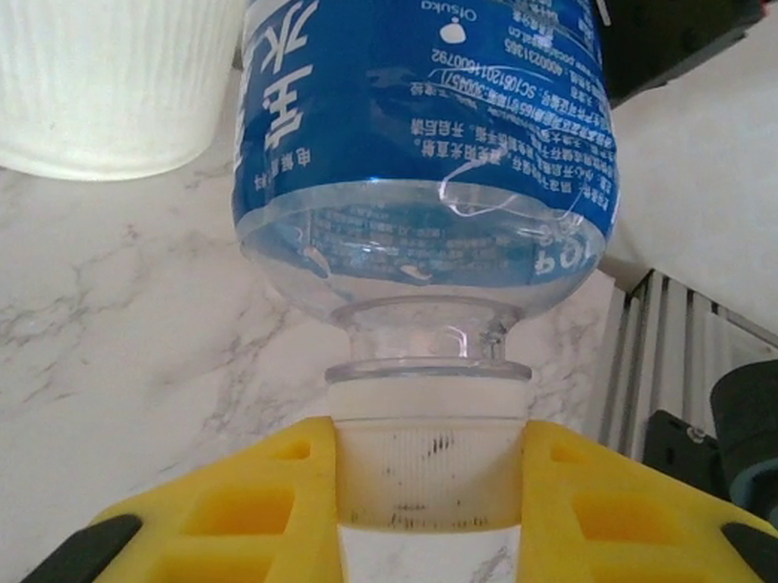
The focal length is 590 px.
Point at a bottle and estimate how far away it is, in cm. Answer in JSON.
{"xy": [428, 175], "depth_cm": 7.2}
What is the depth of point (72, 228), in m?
0.397
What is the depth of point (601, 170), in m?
0.088
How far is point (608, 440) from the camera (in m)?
0.446
